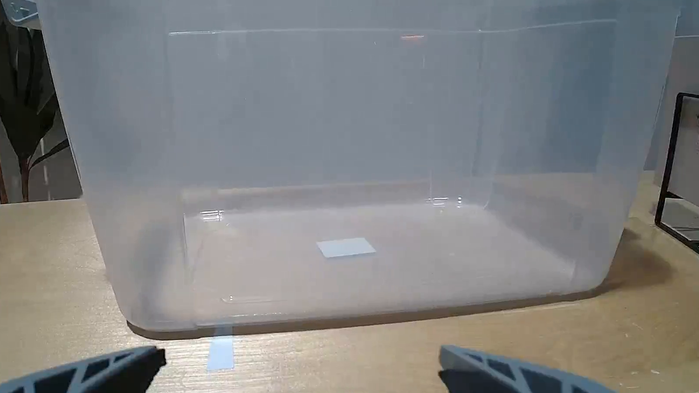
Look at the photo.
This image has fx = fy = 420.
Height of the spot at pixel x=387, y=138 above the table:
11 cm
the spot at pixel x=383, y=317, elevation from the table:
0 cm
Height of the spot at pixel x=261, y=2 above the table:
18 cm
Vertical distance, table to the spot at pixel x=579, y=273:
2 cm
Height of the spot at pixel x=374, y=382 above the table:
0 cm
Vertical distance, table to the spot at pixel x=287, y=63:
15 cm
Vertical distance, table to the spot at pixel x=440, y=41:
16 cm
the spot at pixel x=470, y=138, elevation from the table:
11 cm
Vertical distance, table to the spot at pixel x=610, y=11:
18 cm
